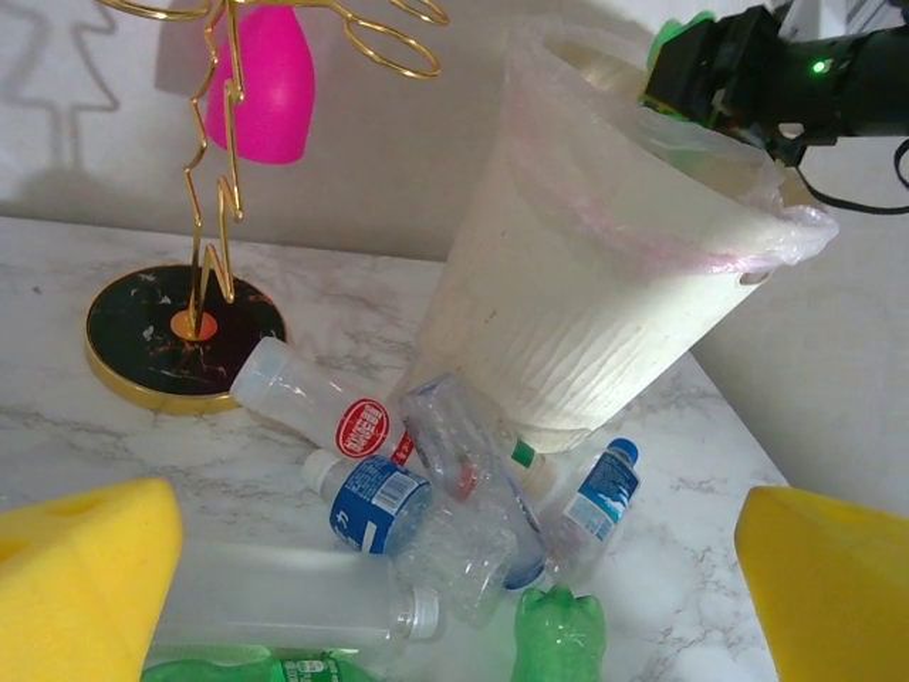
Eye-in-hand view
How far is the green bottle located at column 560, row 628 from my fingertips?
Answer: Approx. 12.8 inches
